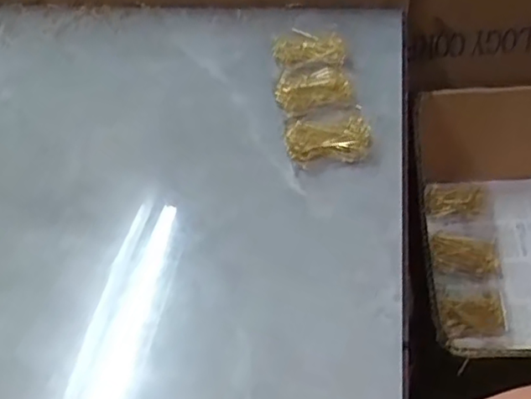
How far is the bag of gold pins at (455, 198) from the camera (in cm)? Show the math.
Edges: (424, 201), (486, 199)
Physical span ≈ 7.8 cm
Span in pixels = sqrt((486 - 424)^2 + (201 - 199)^2) = 62 px
Focal length ≈ 610 px
Depth = focal length * physical span / span in pixels = 610 * 7.8 / 62 = 76.7 cm
